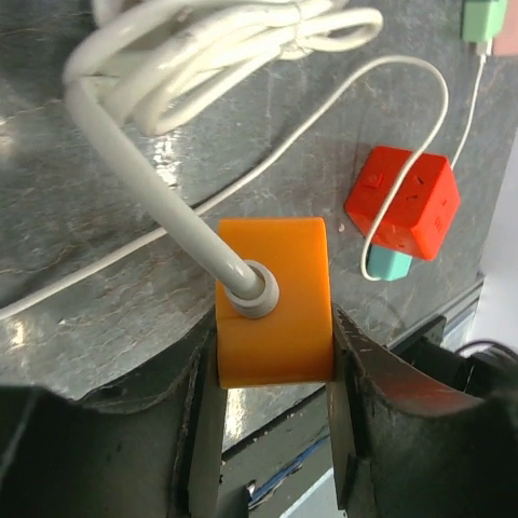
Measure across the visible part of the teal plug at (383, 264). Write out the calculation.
Actual span ~ 3.9 cm
Edge pixels: (367, 260), (407, 272)
Apparent span = sqrt((407 - 367)**2 + (272 - 260)**2) = 42 px
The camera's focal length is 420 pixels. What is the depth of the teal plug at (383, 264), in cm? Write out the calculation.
Distance = focal length * actual span / apparent span = 420 * 3.9 / 42 = 39.0 cm
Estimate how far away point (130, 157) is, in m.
0.090
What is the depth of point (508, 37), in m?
0.412
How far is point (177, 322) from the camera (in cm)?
22.5
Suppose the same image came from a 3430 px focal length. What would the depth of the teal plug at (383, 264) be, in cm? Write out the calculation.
Distance = focal length * actual span / apparent span = 3430 * 3.9 / 42 = 318.5 cm
